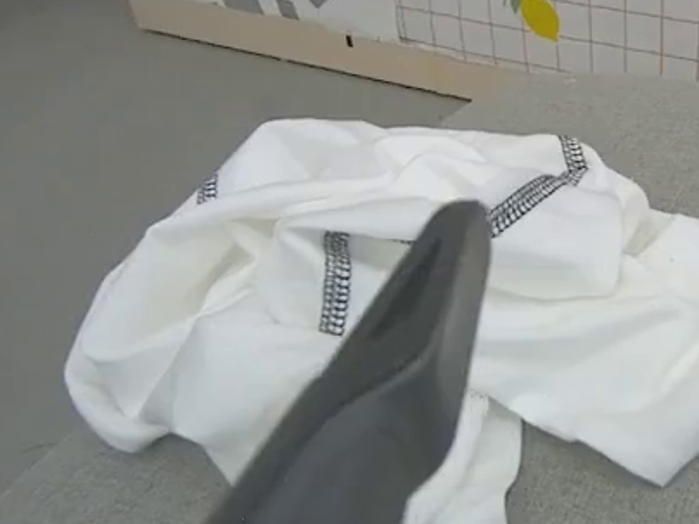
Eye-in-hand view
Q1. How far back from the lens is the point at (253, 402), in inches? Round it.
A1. The camera is 11 in from the point at (253, 402).

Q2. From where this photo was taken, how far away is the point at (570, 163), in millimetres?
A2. 319 mm or so.

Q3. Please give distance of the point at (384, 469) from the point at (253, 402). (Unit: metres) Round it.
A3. roughly 0.20 m

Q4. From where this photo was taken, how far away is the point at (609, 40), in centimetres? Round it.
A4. I'd say 106 cm.

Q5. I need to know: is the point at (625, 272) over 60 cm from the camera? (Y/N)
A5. N.

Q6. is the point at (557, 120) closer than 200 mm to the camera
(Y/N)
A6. N.

